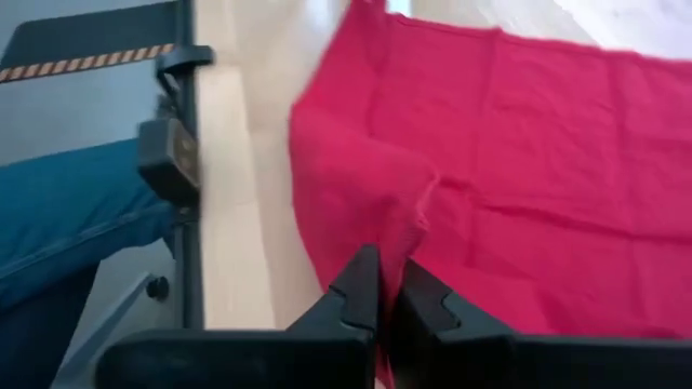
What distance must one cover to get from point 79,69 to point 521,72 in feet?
6.019

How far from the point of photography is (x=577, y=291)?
0.225m

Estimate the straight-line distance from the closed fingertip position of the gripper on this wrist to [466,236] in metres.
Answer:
0.156

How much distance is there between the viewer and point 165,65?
1.150ft

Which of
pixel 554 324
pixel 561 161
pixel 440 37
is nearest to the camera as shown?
pixel 554 324

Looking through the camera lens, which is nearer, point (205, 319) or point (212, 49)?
point (205, 319)

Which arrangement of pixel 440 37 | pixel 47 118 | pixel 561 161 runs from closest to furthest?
pixel 561 161 → pixel 440 37 → pixel 47 118

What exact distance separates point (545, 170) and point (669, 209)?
87 mm

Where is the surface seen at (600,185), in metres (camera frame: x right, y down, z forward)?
(0.193, -0.009, 0.266)

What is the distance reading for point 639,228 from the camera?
246 millimetres

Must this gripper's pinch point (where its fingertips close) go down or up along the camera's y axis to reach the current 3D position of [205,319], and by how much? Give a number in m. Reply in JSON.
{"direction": "down", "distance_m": 0.061}

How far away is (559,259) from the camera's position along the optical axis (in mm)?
238

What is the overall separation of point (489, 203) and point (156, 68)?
0.338 m

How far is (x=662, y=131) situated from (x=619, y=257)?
137mm

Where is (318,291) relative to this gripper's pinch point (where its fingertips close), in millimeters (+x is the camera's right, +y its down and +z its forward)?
(-29, 44, 125)

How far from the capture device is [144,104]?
4.605 ft

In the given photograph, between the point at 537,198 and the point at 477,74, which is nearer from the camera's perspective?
the point at 537,198

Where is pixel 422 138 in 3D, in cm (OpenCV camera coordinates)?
(6.3, -4.8, 29.5)

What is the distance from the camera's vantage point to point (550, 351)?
0.036 m

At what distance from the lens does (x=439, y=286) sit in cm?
7.6

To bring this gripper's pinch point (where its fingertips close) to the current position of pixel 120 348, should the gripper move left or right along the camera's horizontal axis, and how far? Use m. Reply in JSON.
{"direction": "left", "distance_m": 0.034}

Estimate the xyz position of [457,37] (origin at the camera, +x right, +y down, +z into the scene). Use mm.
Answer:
(115, -165, 364)

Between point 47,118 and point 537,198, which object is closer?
point 537,198

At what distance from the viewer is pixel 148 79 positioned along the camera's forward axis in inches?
58.14

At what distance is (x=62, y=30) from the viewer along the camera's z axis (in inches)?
65.93

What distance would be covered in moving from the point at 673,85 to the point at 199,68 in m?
0.451

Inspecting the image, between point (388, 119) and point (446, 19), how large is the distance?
16.9 cm
